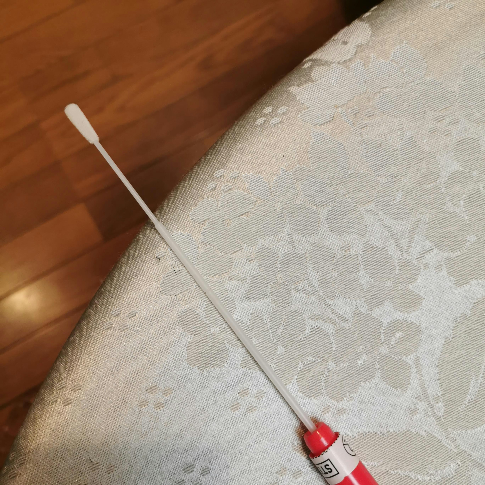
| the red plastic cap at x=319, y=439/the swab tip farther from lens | the swab tip |
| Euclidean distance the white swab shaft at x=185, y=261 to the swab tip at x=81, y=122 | 0.071 m |
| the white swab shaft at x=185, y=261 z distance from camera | 0.177 m |
